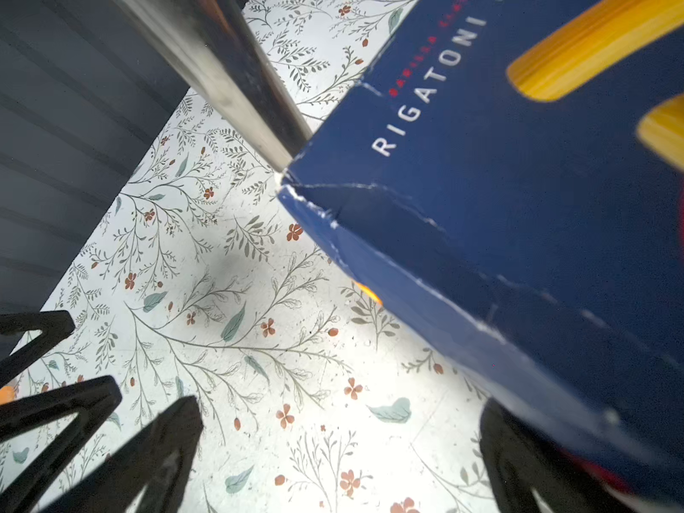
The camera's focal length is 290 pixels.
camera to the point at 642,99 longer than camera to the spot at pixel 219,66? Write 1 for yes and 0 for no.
0
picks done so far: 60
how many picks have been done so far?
60 picks
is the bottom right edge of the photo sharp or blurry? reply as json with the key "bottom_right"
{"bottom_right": "blurry"}
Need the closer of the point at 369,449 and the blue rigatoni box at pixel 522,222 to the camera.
It looks like the blue rigatoni box at pixel 522,222 is nearer.
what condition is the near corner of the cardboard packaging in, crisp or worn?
worn and creased
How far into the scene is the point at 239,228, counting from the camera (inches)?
Roughly 11.1 in from the viewpoint.
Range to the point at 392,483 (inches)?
6.7 in, roughly.
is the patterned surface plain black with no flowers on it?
no, it's pale with flowers
